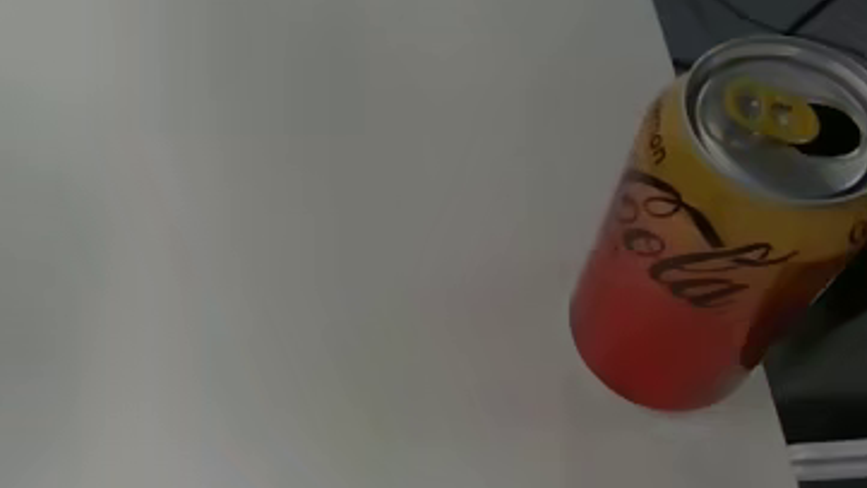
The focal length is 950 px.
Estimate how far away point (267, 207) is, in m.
0.382
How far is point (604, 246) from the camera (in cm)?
30.1
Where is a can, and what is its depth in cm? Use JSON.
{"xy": [745, 188], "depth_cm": 23.2}
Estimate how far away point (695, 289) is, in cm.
26.5
